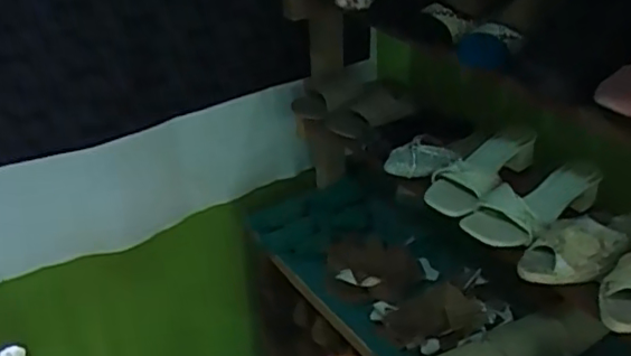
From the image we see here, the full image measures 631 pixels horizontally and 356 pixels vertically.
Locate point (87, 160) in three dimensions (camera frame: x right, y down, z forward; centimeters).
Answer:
(-39.6, -3.0, 112.6)

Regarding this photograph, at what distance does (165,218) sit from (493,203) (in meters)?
0.67

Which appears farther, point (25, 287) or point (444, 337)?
point (25, 287)

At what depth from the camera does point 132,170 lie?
46.37 inches

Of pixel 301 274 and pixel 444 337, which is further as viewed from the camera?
pixel 301 274

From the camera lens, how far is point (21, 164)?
108.3 centimetres

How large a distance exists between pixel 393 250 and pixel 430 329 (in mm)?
202

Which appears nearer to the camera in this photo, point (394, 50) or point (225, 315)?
point (394, 50)

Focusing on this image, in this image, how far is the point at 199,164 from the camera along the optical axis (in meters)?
1.25

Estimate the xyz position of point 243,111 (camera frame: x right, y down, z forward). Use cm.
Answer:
(-13.4, -12.4, 120.4)

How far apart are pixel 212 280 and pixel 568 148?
74.0cm

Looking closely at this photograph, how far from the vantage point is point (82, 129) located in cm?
111.9

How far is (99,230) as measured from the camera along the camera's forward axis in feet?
3.96

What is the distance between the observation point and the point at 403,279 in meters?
1.19

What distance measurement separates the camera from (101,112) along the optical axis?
3.683 feet

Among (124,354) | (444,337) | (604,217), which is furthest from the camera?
(124,354)

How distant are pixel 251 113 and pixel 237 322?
1.575 feet

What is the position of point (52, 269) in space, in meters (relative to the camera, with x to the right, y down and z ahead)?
(-0.496, 0.172, 1.218)

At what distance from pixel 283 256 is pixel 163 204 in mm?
254

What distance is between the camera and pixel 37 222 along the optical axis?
3.779 ft

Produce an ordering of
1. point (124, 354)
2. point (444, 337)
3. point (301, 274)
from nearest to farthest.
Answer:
point (444, 337), point (301, 274), point (124, 354)

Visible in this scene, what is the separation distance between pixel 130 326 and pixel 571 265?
2.996 feet

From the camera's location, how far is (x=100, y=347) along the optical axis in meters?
1.35
